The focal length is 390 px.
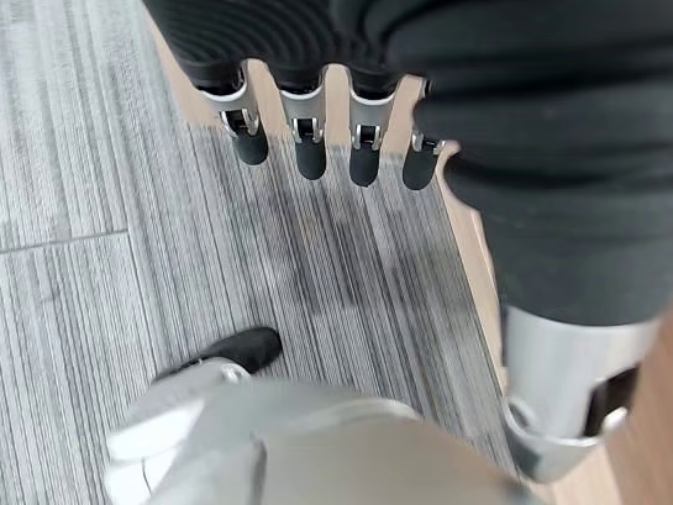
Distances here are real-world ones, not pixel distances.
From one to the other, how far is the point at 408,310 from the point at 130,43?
0.598m

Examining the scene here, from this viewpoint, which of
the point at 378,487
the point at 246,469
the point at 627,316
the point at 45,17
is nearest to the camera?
the point at 627,316

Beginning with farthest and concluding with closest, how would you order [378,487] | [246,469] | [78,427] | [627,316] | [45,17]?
1. [45,17]
2. [78,427]
3. [246,469]
4. [378,487]
5. [627,316]

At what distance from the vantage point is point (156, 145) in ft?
1.931

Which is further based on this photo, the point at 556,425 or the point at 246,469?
the point at 246,469

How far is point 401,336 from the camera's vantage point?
0.611 metres

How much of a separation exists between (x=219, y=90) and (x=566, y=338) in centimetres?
10.8

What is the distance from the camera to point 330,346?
23.03 inches

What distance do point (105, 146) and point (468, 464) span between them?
0.626 metres

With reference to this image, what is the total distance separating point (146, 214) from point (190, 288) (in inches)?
4.97

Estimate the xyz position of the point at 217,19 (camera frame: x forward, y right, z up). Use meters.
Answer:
(0.075, -0.022, 0.044)

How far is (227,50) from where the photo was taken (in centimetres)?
8.6

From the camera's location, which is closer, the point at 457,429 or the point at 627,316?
the point at 627,316

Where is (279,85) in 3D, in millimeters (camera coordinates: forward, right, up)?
(134, -19, 56)

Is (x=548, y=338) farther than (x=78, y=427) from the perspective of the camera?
No

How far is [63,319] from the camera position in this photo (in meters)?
0.523

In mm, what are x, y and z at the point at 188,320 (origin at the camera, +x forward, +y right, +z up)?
(552, -213, -98)

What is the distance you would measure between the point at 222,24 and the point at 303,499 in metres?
0.138

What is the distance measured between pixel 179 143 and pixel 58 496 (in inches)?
19.97

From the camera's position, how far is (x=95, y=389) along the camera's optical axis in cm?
51.4

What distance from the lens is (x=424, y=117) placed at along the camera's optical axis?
2.69 inches

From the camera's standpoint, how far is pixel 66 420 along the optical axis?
19.75 inches

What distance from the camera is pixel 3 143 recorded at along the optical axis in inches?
21.63
